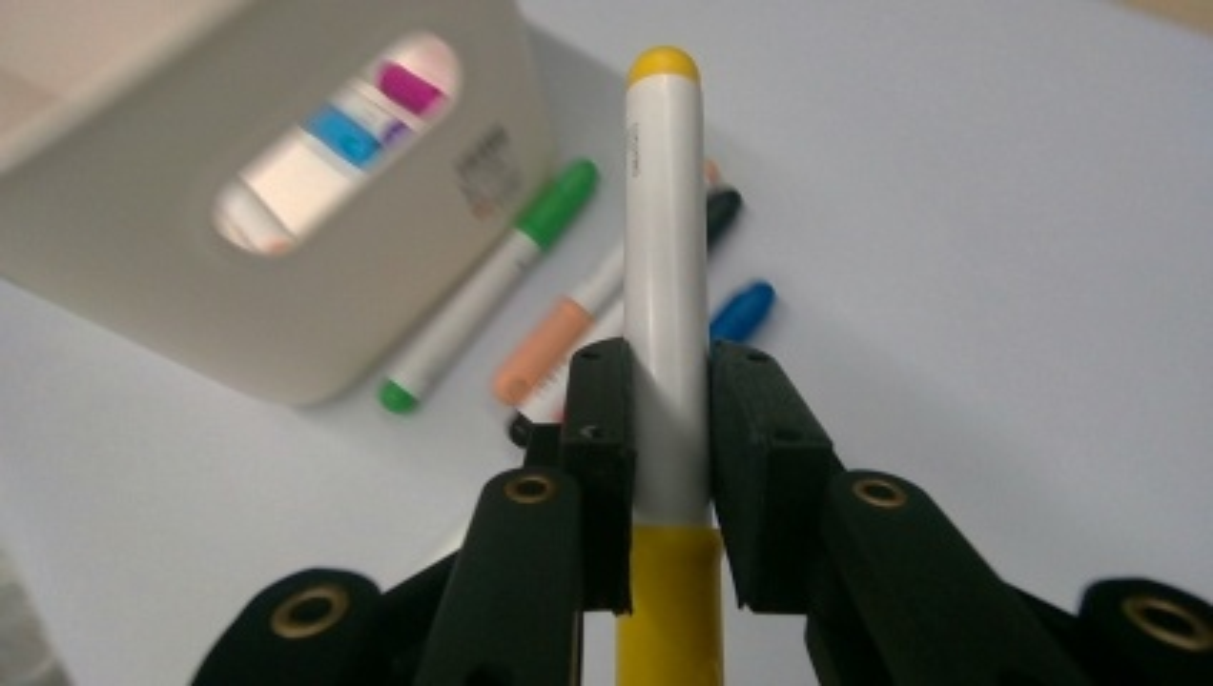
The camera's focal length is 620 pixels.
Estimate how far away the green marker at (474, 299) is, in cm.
26.1
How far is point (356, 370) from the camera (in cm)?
24.6
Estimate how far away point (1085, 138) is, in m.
0.261
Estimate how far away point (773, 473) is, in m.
0.072
